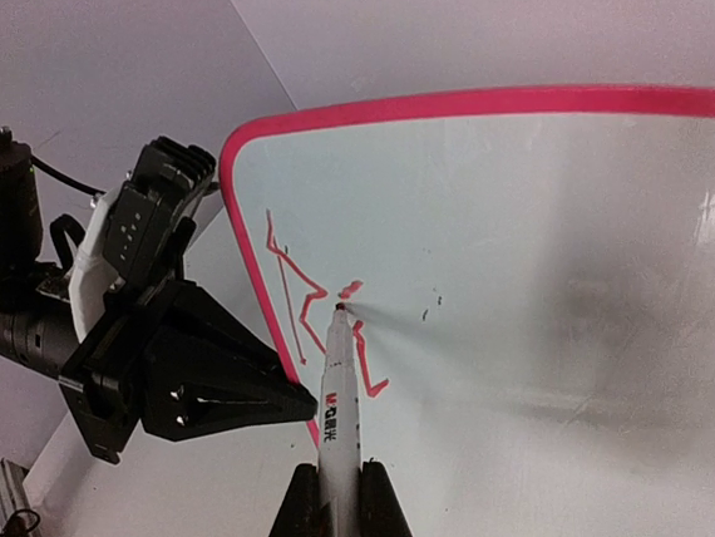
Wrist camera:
Q1. If you stretched a string from the spot at pixel (551, 226) straight to the spot at pixel (335, 143), how long would it be? Tell me briefly.
A1. Roughly 6.2 centimetres in a straight line.

Q2. If you stretched a string from the spot at pixel (314, 62) straight to the white marker located at (341, 385), how long would it be? Tell me briefly.
A2. Roughly 58.5 centimetres in a straight line.

Q3. If you stretched a string from the spot at pixel (371, 83) straight to the spot at pixel (413, 438), how long would it be? Tell me briefly.
A3. Roughly 50.9 centimetres in a straight line.

Q4. If you stretched a string from the spot at pixel (516, 300) straight to the spot at pixel (487, 422), how long would it be? Tell me briefly.
A4. Roughly 5.7 centimetres in a straight line.

Q5. Distance of the white marker located at (341, 385) from the lens? Answer in a sentence.
A5. Its depth is about 11.3 centimetres.

Q6. Say the depth of the spot at pixel (335, 143). Tell me briefly.
A6. 11.7 centimetres, roughly.

Q7. Depth-wise, which is further back, the spot at pixel (371, 83) or the spot at pixel (516, 300)? Answer in a sentence.
A7. The spot at pixel (371, 83) is the more distant one.

Q8. For my depth test, please say which of the spot at pixel (314, 62) and the spot at pixel (487, 422) is the farther object. Answer in a sentence.
A8. The spot at pixel (314, 62) sits farther back.

